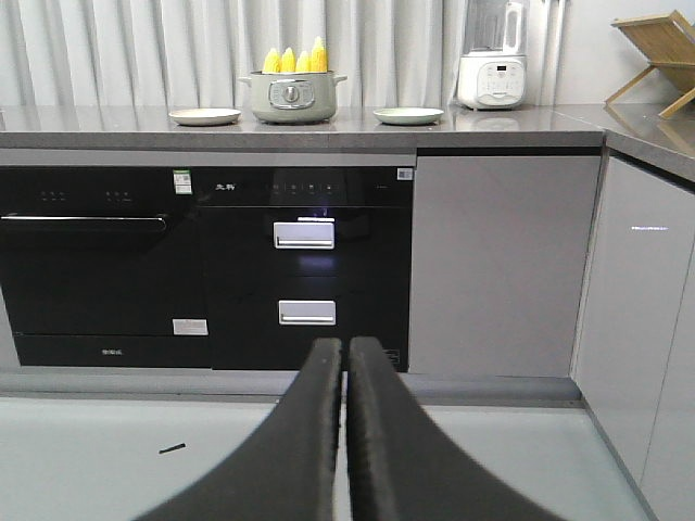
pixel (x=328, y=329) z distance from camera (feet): 5.1
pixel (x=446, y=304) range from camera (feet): 5.0
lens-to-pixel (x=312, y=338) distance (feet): 5.2
